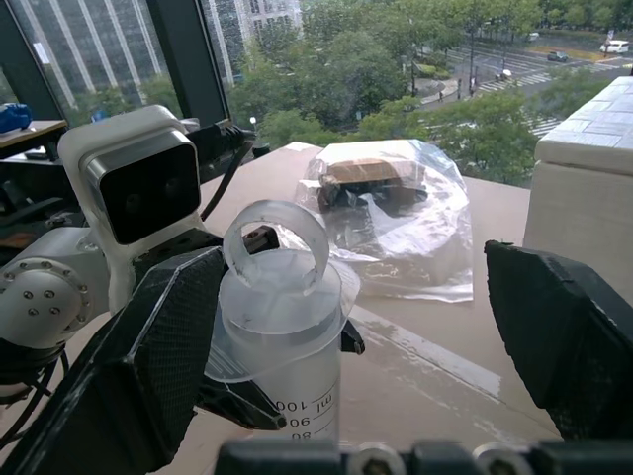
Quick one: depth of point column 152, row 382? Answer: Approximately 2.5 inches.
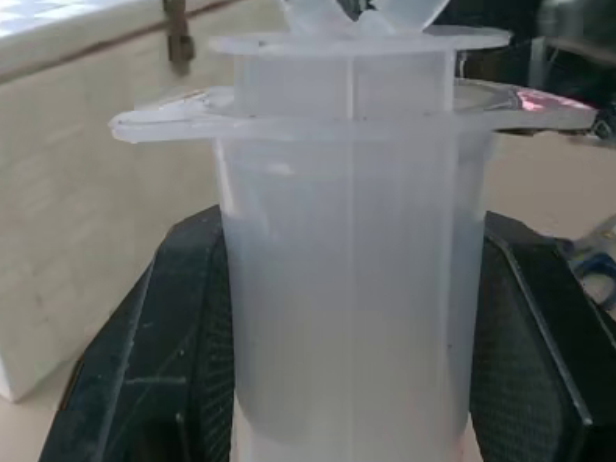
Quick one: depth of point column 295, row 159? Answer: Approximately 2.8 inches.
